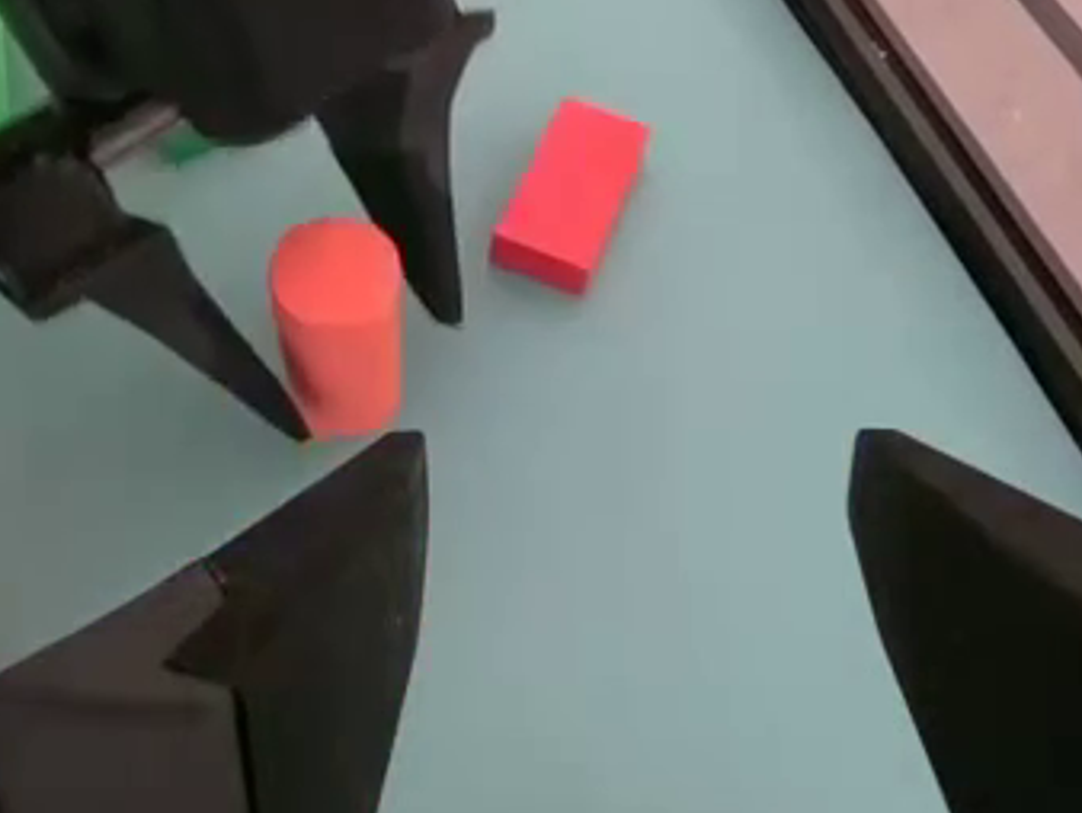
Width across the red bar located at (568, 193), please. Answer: 31 millimetres
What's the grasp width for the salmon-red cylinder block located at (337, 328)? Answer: 27 millimetres
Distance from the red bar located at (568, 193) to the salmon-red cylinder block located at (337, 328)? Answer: 104 millimetres
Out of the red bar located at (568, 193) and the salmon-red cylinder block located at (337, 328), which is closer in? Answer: the salmon-red cylinder block
